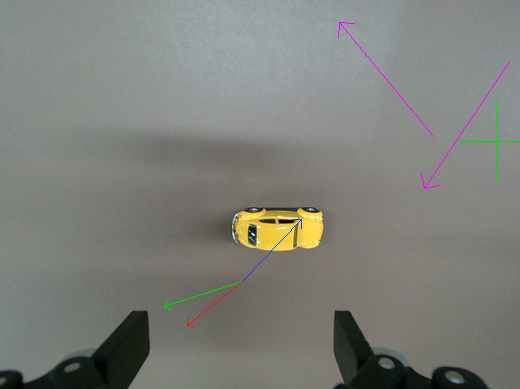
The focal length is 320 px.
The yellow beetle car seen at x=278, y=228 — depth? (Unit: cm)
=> 35.5
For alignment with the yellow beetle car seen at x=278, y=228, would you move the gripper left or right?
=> right
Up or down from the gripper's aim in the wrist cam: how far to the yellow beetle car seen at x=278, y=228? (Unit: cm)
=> 1.1 up
